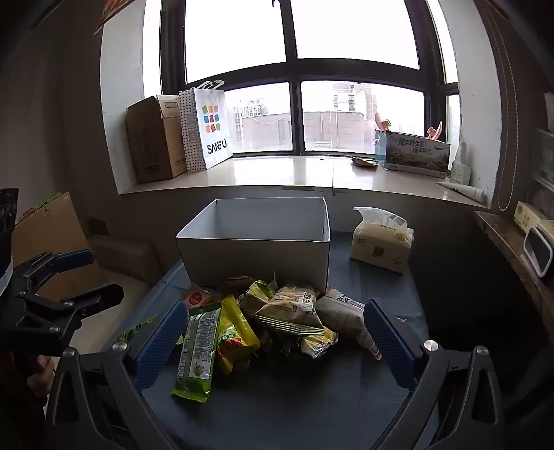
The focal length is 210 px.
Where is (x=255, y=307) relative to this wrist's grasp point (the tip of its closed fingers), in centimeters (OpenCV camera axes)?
(-2.7, 5.9, 16.3)

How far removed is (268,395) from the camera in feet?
0.768

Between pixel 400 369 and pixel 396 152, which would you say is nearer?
pixel 400 369

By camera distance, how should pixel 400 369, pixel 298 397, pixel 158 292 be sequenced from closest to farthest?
pixel 400 369 → pixel 298 397 → pixel 158 292

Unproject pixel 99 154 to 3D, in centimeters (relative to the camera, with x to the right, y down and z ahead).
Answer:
(-81.6, -39.9, 69.4)

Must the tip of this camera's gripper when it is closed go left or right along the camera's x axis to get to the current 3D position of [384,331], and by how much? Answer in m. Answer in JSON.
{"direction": "right", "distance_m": 0.048}

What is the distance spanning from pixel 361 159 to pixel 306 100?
1.527ft

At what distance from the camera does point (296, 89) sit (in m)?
0.868

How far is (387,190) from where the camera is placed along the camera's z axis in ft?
1.689

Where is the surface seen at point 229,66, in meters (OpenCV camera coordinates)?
(-0.247, -0.971, 0.886)

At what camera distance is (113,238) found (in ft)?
3.047

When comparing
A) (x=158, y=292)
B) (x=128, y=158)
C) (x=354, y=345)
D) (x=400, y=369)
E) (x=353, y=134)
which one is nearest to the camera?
(x=400, y=369)

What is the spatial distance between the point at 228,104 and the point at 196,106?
1.045ft

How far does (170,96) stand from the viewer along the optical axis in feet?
2.359

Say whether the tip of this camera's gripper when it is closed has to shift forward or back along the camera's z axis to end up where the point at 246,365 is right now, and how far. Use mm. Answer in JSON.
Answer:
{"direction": "forward", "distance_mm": 132}

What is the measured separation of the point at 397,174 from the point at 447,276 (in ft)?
1.376

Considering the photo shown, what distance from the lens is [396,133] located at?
2.110 feet

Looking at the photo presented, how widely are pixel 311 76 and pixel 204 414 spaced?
1.231 metres

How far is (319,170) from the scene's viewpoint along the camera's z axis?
28.39 inches

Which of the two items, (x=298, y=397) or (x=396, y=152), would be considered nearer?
(x=298, y=397)

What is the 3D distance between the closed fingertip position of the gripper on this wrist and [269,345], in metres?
0.181

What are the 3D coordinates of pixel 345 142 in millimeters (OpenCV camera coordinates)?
(373, -503, 974)

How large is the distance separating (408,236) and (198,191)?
2.028 feet

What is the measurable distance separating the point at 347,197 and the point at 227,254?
357 millimetres

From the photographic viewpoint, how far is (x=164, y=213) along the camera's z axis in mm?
748

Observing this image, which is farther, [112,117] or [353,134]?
[353,134]

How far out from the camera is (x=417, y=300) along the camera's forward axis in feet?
1.124
